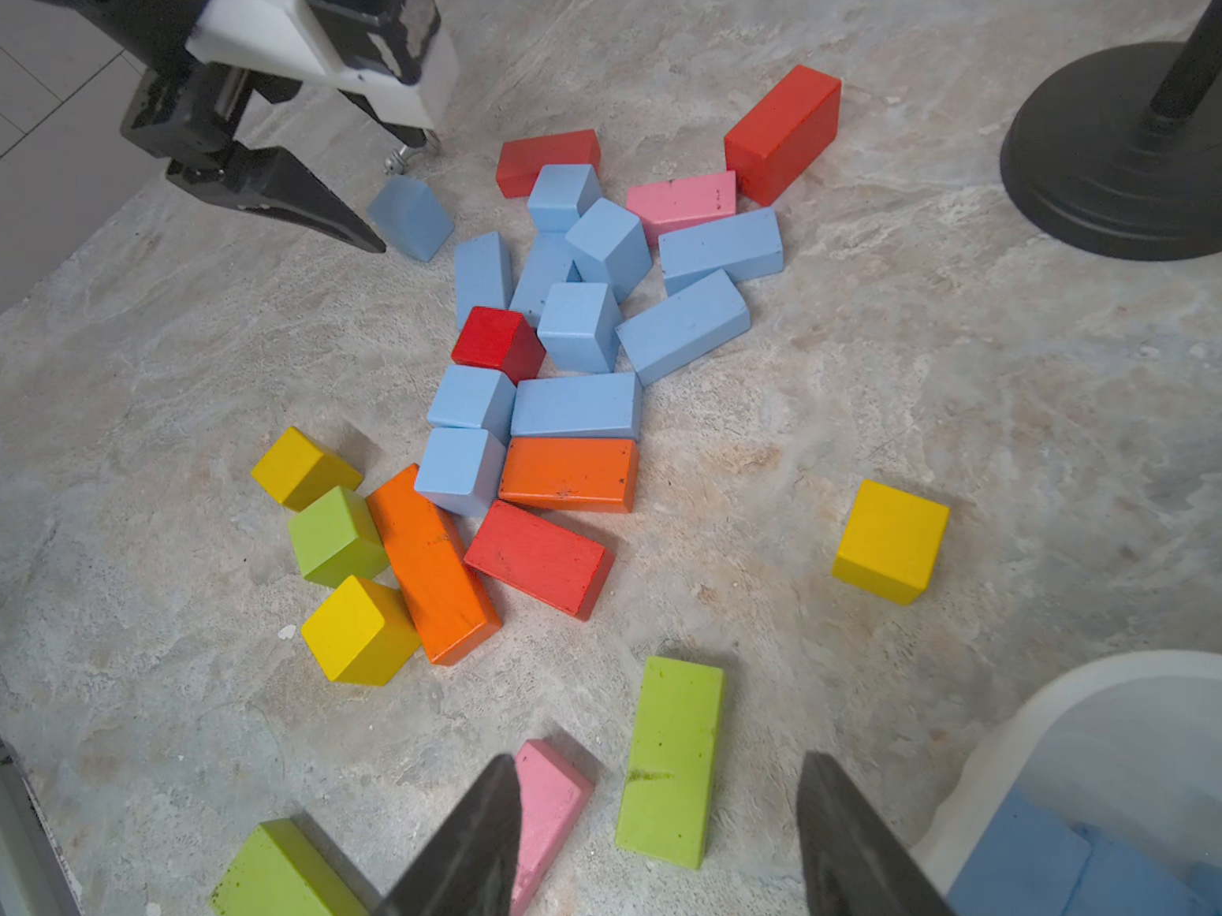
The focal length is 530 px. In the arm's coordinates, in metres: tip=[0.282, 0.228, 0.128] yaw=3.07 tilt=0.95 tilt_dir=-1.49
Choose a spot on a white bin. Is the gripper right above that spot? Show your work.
White bin: pixel (1153, 670)
Going straight down, the gripper lands at: (727, 770)
Offset right in the picture ~ 0.110 m
Offset up in the picture ~ 0.021 m
Picture right, in the arm's axes = (cos(yaw), sin(yaw)) = (cos(3.07), sin(3.07)) = (-0.997, 0.072)
Picture up, in the arm's axes = (-sin(yaw), cos(yaw)) = (-0.072, -0.997)
Move = offset right * picture right + offset up * picture up = 0.110 * (-0.997, 0.072) + 0.021 * (-0.072, -0.997) = (-0.111, -0.013) m
New position = tip + move = (0.282, 0.228) + (-0.111, -0.013) = (0.171, 0.215) m
Distance to move = sqrt((-0.111)**2 + (-0.013)**2) = 0.112 m
Lined up (within 0.02 m)? 0.112 >= 0.02, so no
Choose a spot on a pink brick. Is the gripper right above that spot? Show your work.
Pink brick: pixel (552, 808)
Going straight down, the gripper lands at: (727, 770)
Offset right in the picture ~ -0.062 m
Offset up in the picture ~ -0.011 m
Picture right, in the arm's axes = (cos(yaw), sin(yaw)) = (cos(3.07), sin(3.07)) = (-0.997, 0.072)
Picture up, in the arm's axes = (-sin(yaw), cos(yaw)) = (-0.072, -0.997)
Move = offset right * picture right + offset up * picture up = -0.062 * (-0.997, 0.072) + (-0.011) * (-0.072, -0.997) = (0.063, 0.007) m
New position = tip + move = (0.282, 0.228) + (0.063, 0.007) = (0.345, 0.235) m
Distance to move = sqrt(0.063**2 + 0.007**2) = 0.063 m
Lined up (within 0.02 m)? 0.063 >= 0.02, so no
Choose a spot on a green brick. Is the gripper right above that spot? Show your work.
Green brick: pixel (674, 759)
Going straight down, the gripper lands at: (727, 770)
Offset right in the picture ~ -0.017 m
Offset up in the picture ~ 0.003 m
Picture right, in the arm's axes = (cos(yaw), sin(yaw)) = (cos(3.07), sin(3.07)) = (-0.997, 0.072)
Picture up, in the arm's axes = (-sin(yaw), cos(yaw)) = (-0.072, -0.997)
Move = offset right * picture right + offset up * picture up = -0.017 * (-0.997, 0.072) + 0.003 * (-0.072, -0.997) = (0.017, -0.004) m
New position = tip + move = (0.282, 0.228) + (0.017, -0.004) = (0.299, 0.224) m
Distance to move = sqrt(0.017**2 + (-0.004)**2) = 0.017 m
Lined up (within 0.02 m)? 0.017 < 0.02, so yes
